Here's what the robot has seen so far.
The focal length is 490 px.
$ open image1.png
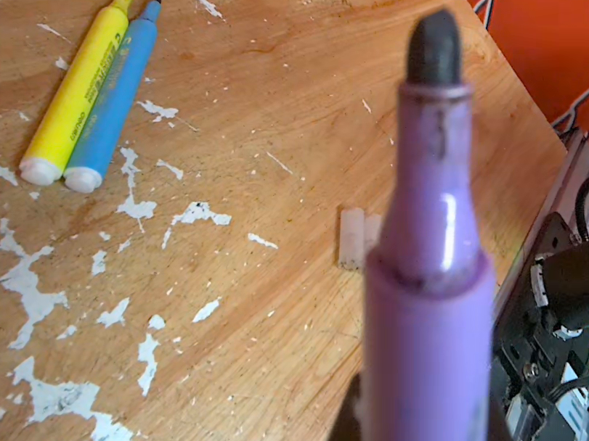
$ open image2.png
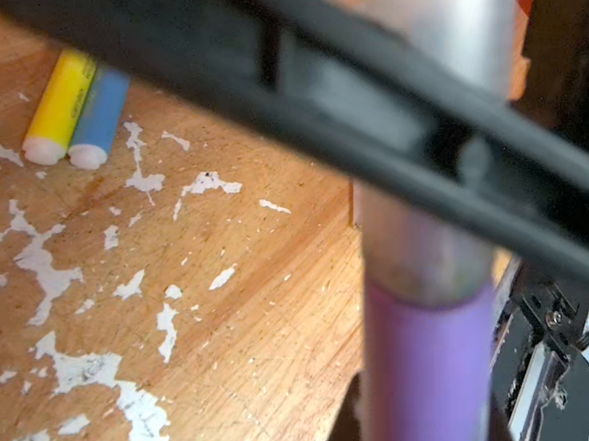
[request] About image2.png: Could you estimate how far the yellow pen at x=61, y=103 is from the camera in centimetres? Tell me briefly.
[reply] 24.6 cm from the camera.
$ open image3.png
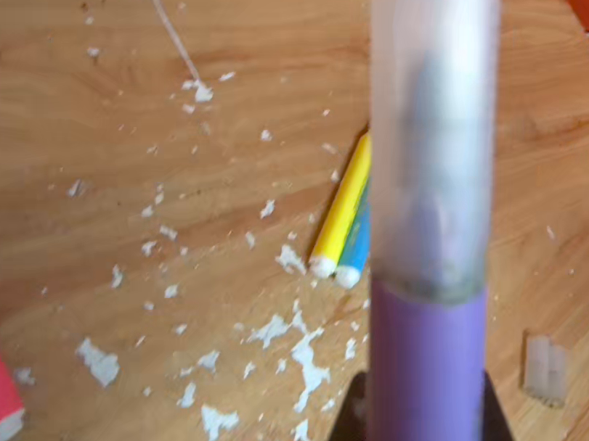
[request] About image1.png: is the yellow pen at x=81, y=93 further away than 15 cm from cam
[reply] yes
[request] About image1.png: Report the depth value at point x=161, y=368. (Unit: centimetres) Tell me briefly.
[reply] Close to 25.3 cm.
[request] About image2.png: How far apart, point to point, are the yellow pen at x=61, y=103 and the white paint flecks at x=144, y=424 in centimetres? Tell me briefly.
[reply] About 13.4 cm.
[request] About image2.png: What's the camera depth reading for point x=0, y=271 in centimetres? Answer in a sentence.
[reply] It's roughly 23.1 cm from the lens.
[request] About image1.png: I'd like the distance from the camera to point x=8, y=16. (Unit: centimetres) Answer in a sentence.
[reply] The depth is 26.6 cm.
